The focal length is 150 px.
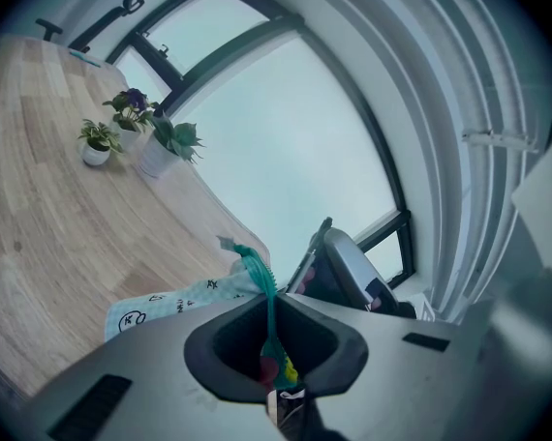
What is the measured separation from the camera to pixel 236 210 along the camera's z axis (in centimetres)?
103.1

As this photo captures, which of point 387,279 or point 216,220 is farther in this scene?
point 387,279

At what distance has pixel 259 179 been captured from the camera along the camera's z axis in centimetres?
96.3

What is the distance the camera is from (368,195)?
106.5 cm

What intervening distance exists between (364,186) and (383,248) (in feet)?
2.155

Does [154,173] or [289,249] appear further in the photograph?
[289,249]

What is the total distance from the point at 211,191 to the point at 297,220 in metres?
0.688

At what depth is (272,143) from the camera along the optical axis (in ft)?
2.900

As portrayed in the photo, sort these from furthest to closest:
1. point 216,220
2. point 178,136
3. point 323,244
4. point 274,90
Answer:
point 274,90, point 216,220, point 178,136, point 323,244

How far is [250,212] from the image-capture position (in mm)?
1046

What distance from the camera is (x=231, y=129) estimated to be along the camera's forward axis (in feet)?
2.712

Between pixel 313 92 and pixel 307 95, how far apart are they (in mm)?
47

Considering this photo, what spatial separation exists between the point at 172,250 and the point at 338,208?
1091 millimetres

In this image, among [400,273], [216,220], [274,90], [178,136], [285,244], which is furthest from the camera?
[400,273]

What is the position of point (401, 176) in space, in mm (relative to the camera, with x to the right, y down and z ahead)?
(973, -345, 924)

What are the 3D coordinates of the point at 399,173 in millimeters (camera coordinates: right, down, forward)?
(958, -367, 927)

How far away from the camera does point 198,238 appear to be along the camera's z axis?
35.2cm

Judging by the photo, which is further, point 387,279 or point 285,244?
point 387,279

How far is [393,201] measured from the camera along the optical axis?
1.100 metres

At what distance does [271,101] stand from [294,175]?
20.17 inches

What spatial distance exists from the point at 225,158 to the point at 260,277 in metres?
0.963

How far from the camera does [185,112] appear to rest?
0.745 m

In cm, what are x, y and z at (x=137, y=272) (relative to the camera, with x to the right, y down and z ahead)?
(-22.0, 8.2, 16.9)
